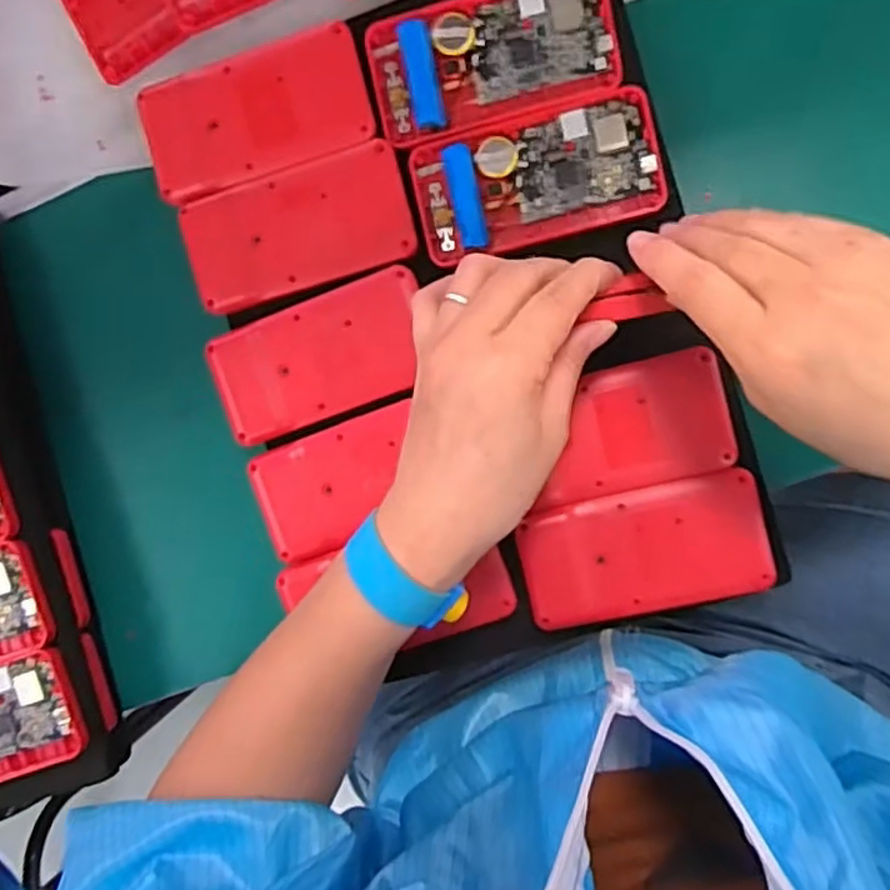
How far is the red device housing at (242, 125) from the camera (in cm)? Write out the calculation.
Edges: (148, 150), (363, 76)
Actual size ≈ 12.0 cm
Apparent size = √((363 − 148)² + (150 − 76)²) = 227 px
Focal length ≈ 760 px
Depth = focal length × actual size ÷ apparent size = 760 × 12.0 ÷ 227 = 40.2 cm
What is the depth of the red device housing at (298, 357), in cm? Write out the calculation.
Edges: (208, 365), (417, 288)
Actual size ≈ 11.8 cm
Apparent size = √((417 − 208)² + (365 − 288)²) = 223 px
Depth = focal length × actual size ÷ apparent size = 760 × 11.8 ÷ 223 = 40.2 cm
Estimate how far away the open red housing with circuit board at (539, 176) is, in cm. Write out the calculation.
Edges: (416, 208), (660, 145)
Actual size ≈ 12.8 cm
Apparent size = √((660 − 416)² + (208 − 145)²) = 252 px
Depth = focal length × actual size ÷ apparent size = 760 × 12.8 ÷ 252 = 38.6 cm
